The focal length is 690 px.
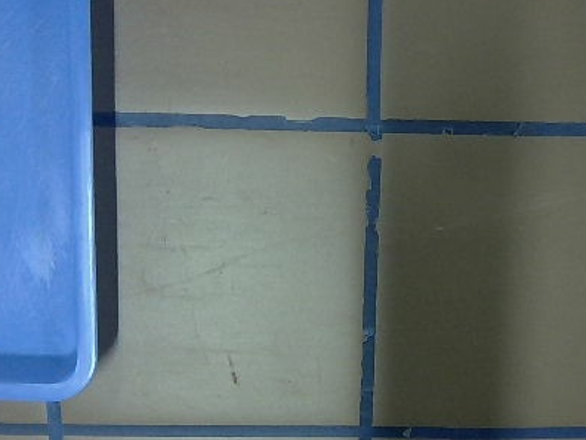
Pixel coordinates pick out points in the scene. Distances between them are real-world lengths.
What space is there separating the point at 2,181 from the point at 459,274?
0.335 m

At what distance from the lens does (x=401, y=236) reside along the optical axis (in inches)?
19.70

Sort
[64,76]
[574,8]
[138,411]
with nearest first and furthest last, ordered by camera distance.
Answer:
[574,8]
[64,76]
[138,411]

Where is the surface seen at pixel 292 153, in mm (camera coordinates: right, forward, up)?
(0, 494, 47)

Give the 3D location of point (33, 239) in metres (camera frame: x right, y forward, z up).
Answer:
(-0.186, 0.516, -0.014)

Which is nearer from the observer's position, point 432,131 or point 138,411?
point 432,131

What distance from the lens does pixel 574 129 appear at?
18.79 inches

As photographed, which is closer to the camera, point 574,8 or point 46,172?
point 574,8

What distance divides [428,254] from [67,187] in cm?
26.4

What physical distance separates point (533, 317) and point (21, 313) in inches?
15.06

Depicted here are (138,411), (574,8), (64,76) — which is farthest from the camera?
(138,411)

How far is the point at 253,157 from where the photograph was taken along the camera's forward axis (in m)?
0.497

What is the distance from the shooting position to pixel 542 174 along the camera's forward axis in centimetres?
48.5

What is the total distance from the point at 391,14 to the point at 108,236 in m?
0.256

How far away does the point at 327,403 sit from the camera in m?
0.529

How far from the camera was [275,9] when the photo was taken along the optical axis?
1.564ft

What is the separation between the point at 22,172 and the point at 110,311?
0.382 ft

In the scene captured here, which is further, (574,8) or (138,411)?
(138,411)

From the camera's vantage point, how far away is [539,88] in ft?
1.554

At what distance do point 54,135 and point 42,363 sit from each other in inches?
6.62

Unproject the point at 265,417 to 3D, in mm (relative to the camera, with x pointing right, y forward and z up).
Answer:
(-21, 534, -153)

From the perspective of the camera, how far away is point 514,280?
0.501 metres

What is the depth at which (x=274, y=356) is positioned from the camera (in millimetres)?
525
